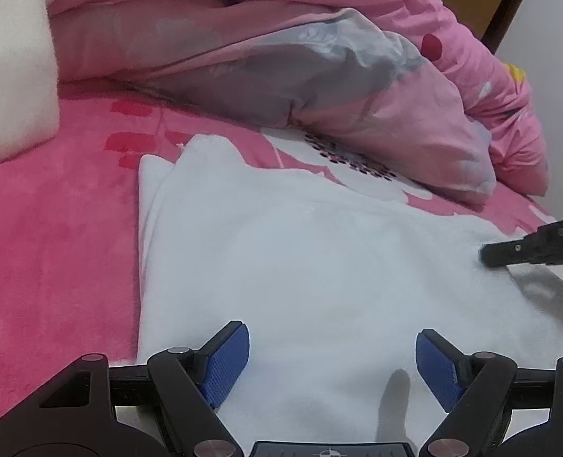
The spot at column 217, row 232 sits 0.20 m from the camera.
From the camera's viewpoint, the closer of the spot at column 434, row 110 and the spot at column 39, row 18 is the spot at column 39, row 18.
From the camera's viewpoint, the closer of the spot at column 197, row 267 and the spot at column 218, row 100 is the spot at column 197, row 267.
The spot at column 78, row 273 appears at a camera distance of 0.16 m.
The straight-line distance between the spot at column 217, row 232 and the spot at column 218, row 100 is 0.28 m.
